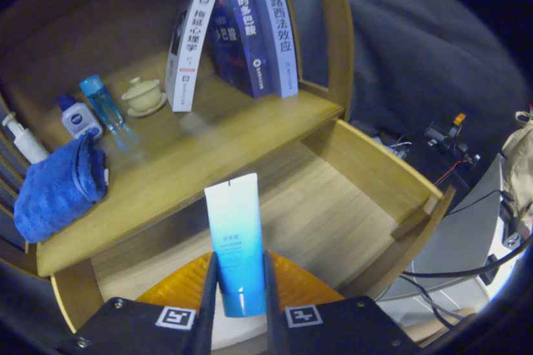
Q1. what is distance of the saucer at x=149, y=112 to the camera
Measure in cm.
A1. 35.5 centimetres

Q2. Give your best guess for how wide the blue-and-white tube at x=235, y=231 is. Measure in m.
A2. 0.036 metres

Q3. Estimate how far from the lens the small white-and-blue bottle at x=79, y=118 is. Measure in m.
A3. 0.300 metres

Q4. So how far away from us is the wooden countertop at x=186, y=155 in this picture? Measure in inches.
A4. 10.4 inches

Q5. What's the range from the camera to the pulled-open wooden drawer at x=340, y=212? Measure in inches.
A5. 11.4 inches

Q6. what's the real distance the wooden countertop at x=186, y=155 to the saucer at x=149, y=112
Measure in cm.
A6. 17.6 centimetres

